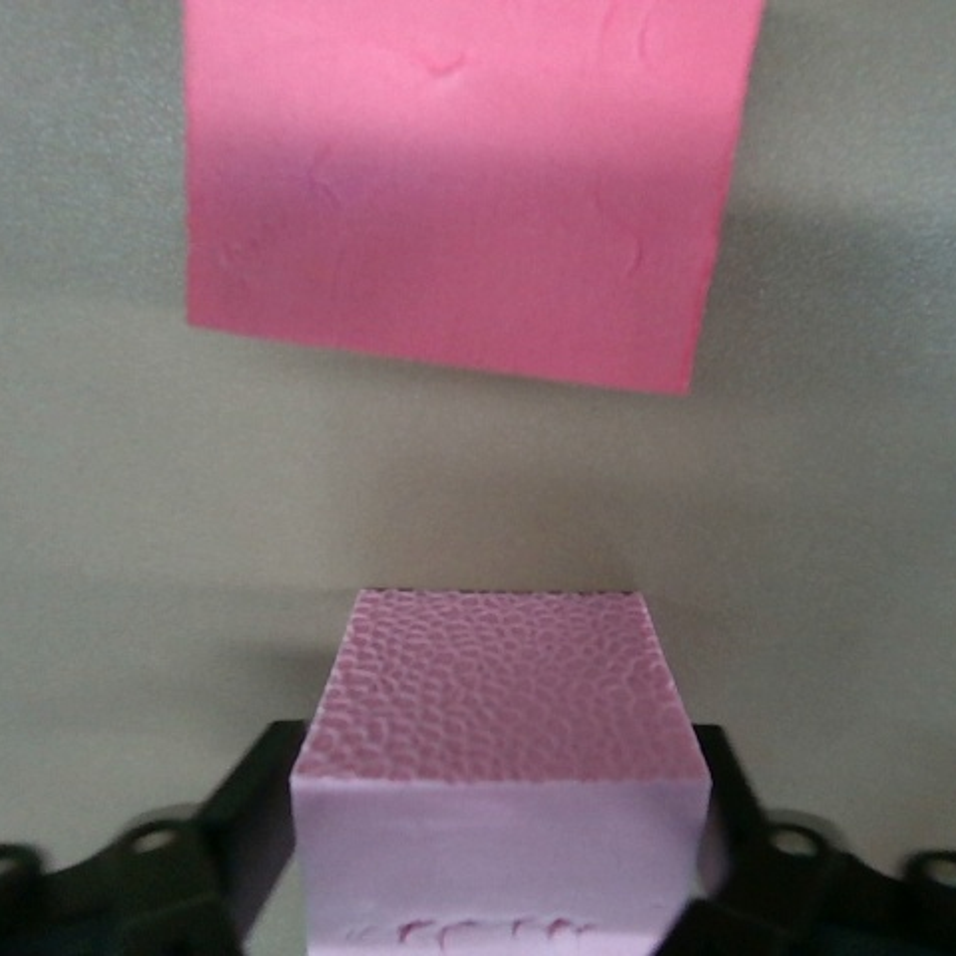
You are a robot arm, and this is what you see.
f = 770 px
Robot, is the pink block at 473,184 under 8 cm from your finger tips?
no
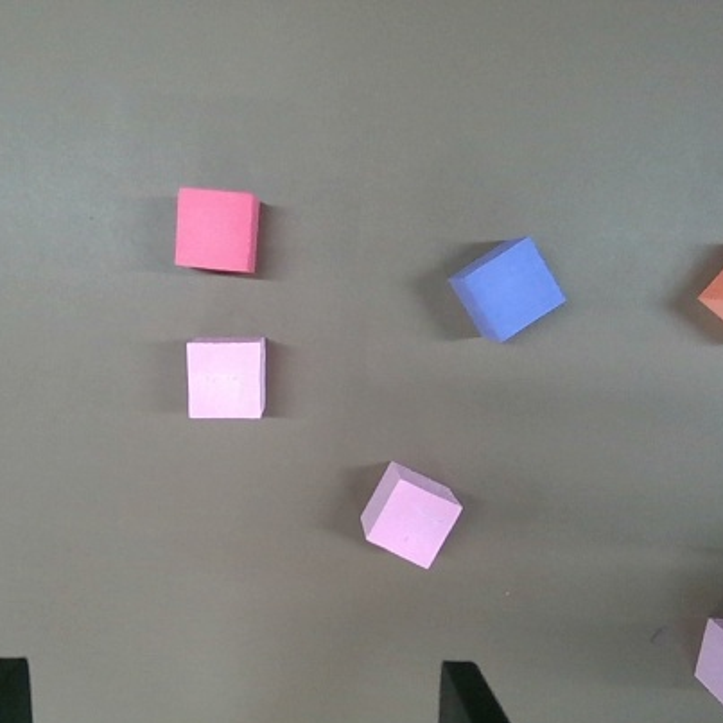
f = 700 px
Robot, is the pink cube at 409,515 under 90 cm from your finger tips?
yes
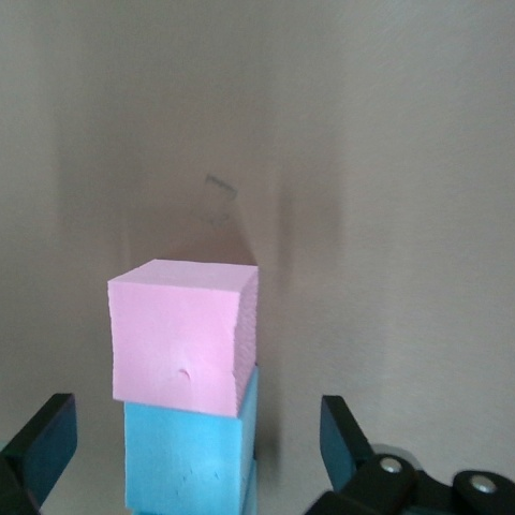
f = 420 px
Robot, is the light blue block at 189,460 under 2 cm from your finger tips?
no
